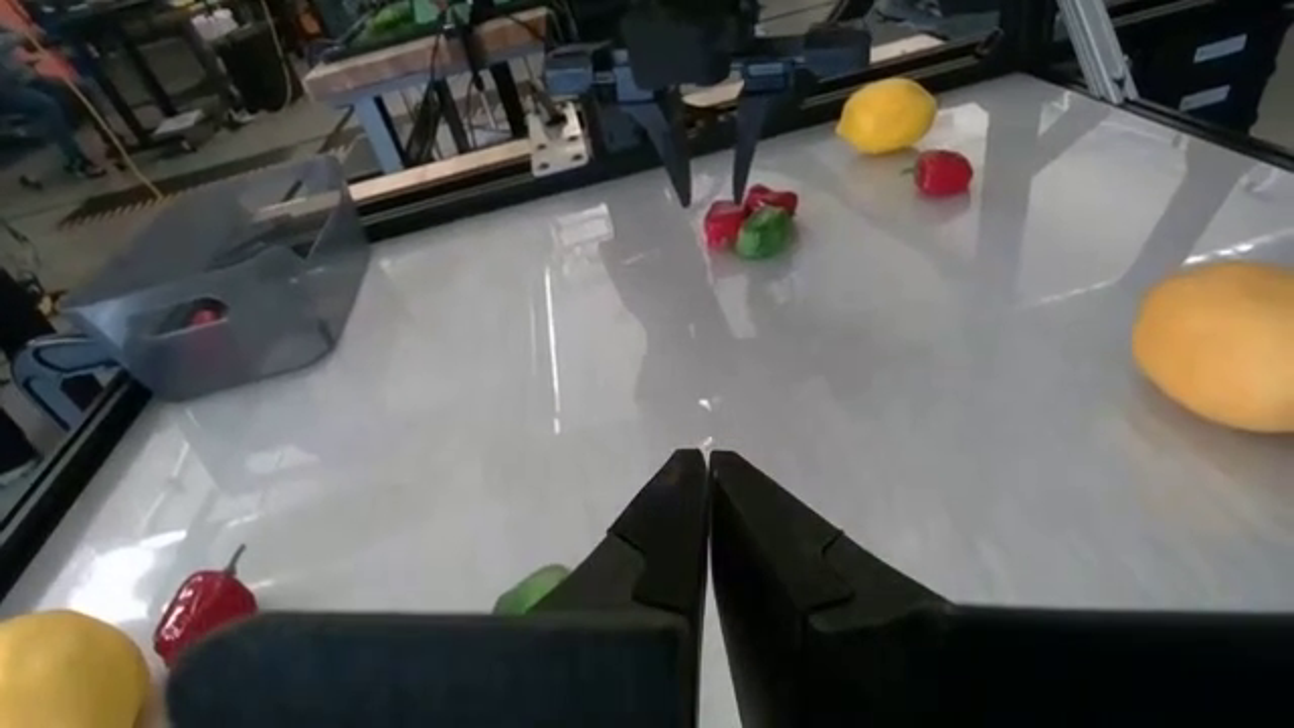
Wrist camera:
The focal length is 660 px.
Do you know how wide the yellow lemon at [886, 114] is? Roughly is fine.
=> 57mm
